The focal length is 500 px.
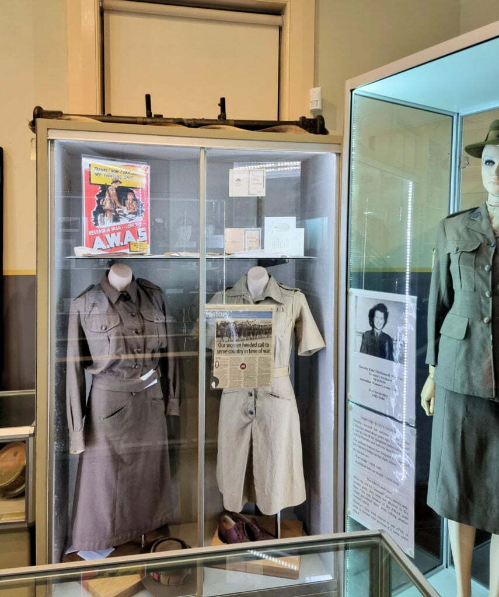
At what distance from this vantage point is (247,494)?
7.70 feet

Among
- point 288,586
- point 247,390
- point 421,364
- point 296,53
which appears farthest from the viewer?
point 296,53

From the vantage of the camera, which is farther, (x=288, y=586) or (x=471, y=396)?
(x=471, y=396)

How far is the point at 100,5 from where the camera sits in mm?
2508

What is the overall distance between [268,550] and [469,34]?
1570 millimetres

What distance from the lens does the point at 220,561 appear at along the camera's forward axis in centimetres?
99

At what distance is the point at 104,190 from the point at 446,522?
6.32 ft

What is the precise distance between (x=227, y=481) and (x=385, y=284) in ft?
3.75

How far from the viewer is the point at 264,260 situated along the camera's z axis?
7.55 feet

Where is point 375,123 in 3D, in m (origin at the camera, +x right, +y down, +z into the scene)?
(0.51, -0.72, 2.03)

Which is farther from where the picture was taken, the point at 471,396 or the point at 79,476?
the point at 79,476

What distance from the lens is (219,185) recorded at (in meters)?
2.21

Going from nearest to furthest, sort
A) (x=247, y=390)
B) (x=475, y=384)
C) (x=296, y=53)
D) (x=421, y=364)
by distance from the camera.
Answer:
(x=475, y=384), (x=421, y=364), (x=247, y=390), (x=296, y=53)

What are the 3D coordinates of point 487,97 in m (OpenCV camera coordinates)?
(0.83, -0.71, 1.74)

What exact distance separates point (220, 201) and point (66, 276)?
74 centimetres

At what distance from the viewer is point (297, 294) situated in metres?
2.31

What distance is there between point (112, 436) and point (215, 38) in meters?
2.11

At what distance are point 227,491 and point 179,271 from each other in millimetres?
1035

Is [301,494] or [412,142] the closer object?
[412,142]

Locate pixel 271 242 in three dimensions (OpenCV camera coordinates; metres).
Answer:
(0.10, -0.26, 2.29)

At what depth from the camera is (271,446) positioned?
228 centimetres

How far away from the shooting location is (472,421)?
1625 millimetres

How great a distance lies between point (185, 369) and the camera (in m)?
2.33
